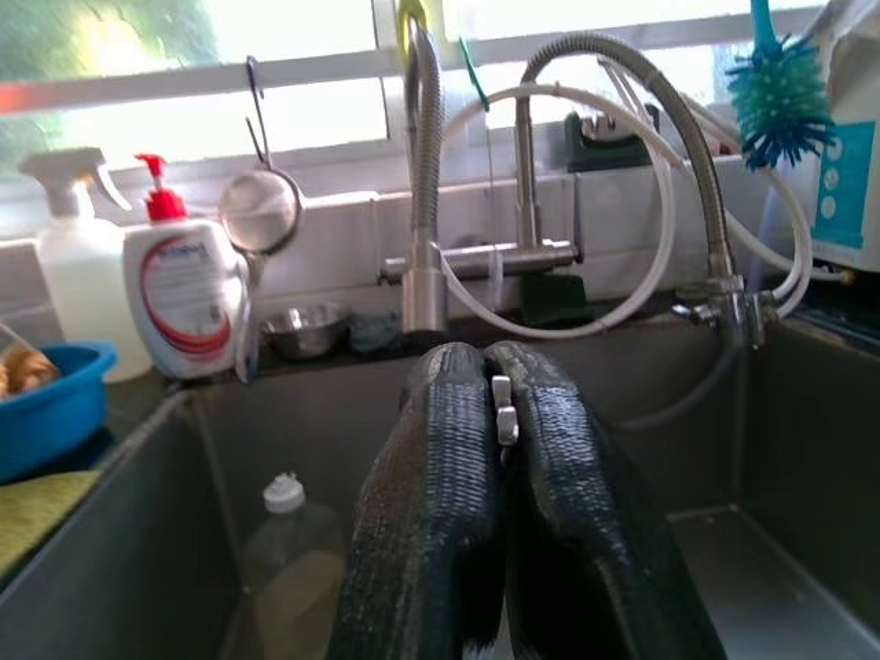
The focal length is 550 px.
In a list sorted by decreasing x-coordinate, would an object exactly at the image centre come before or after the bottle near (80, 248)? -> before
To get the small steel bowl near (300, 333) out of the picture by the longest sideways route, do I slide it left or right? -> right
